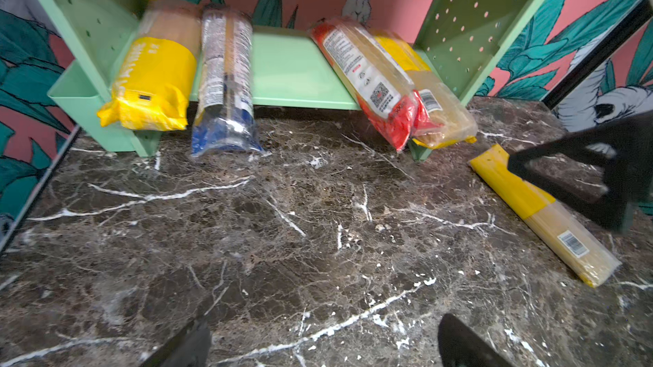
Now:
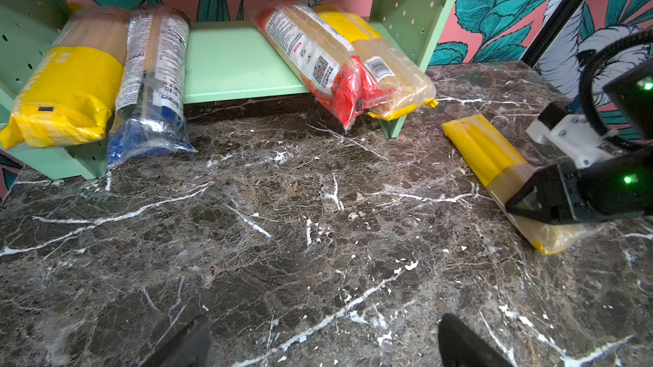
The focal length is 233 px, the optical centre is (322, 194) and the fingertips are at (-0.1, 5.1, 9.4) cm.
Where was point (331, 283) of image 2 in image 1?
[357, 287]
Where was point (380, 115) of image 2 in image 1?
[425, 143]
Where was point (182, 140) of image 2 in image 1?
[255, 142]
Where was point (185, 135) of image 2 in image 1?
[256, 137]
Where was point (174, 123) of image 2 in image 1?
[250, 125]
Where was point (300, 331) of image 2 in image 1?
[329, 326]
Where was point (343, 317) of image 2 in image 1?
[367, 319]
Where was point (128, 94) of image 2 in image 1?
[214, 93]
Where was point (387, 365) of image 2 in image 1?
out of view
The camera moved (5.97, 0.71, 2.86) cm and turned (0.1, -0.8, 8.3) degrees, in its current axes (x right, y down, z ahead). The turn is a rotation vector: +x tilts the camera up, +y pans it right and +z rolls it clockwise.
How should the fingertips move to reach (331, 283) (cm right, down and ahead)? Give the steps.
Same point in image 1: (357, 287)
Lens distortion: small
Without the rotation = (357, 287) rotated by (-0.1, 0.8, -8.3) degrees = (373, 281)
Shift in x = 373 − 331 = 42 px
Pixels from centre = 373 − 322 = 51 px
Depth = (focal length × move right − pixels from centre × move ahead) / shift = (233 × 5.97 − 51 × 2.86) / 42 = (1391.01 − 145.86) / 42 = 1245.15 / 42 = 29.6 cm
Right of the camera ≈ 1.1 cm
Down from the camera ≈ 10.6 cm
From the fingertips = (right, down, depth) − fingertips = (1.1, 10.6, 29.6) − (-0.1, 5.1, 9.4) = (1.2, 5.5, 20.2) cm
Between the fingers? no
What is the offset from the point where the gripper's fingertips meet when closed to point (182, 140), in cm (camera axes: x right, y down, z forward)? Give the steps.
Same point in image 1: (255, 142)
Lens distortion: small
Without the rotation = (255, 142) rotated by (-0.1, 0.8, -8.3) degrees = (252, 153)
Shift in x = 252 − 182 = 70 px
Pixels from centre = 252 − 322 = -70 px
Depth = (focal length × move right − pixels from centre × move ahead) / shift = (233 × 5.97 − (-70) × 2.86) / 70 = (1391.01 − (-200.2)) / 70 = 1591.21 / 70 = 22.7 cm
Right of the camera ≈ -13.6 cm
Down from the camera ≈ -4.9 cm
From the fingertips = (right, down, depth) − fingertips = (-13.6, -4.9, 22.7) − (-0.1, 5.1, 9.4) = (-13.5, -10.0, 13.3) cm
Between the fingers? no
